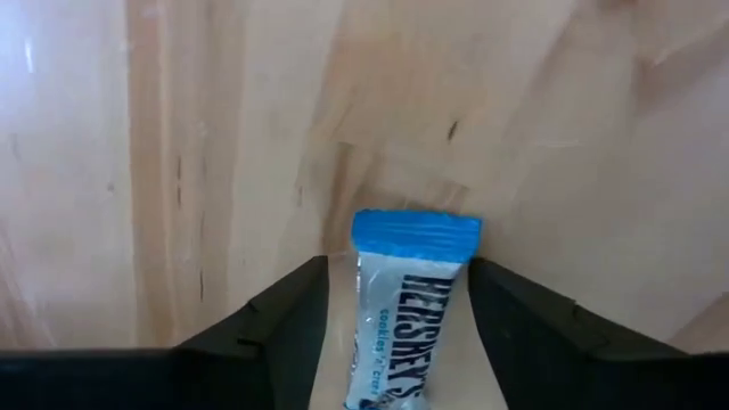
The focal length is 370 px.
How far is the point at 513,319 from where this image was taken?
81 millimetres

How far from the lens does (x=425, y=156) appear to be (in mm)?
86

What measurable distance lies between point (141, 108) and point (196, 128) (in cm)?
1.4

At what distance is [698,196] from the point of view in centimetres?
8.2

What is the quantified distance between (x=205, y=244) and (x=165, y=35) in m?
0.06

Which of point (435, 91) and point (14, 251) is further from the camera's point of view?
point (14, 251)

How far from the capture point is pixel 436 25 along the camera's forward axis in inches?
2.78

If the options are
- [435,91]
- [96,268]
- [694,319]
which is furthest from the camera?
[96,268]

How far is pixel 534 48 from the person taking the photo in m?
0.07

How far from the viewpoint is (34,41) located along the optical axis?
83 millimetres

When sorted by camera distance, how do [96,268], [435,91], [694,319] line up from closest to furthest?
[435,91], [694,319], [96,268]

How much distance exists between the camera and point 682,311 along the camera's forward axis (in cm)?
10.0

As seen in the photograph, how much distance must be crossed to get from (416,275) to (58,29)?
9.9 cm

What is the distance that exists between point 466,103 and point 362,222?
3.7 centimetres

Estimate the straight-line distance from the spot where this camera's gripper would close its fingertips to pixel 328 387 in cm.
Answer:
6.7

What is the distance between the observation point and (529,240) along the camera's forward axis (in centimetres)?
9.4

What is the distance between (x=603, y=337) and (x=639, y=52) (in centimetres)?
5.3

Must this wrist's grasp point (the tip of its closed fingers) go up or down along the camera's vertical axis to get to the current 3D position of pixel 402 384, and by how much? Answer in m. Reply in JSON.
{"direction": "down", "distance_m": 0.035}

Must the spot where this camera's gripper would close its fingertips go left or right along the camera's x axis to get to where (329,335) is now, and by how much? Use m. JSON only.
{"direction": "left", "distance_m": 0.023}

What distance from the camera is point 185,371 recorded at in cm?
3.6

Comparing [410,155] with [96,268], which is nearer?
[410,155]

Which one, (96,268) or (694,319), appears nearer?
(694,319)

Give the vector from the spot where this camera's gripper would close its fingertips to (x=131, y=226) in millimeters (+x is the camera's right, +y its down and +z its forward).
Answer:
(-82, -14, 1)

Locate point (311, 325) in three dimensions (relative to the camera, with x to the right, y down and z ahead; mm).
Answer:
(-13, 26, 83)

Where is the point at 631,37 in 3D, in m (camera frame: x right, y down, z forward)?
(0.049, -0.032, 0.067)

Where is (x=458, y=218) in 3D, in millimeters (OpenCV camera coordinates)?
(22, 2, 90)

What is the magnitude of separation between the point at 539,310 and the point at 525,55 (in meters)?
0.05
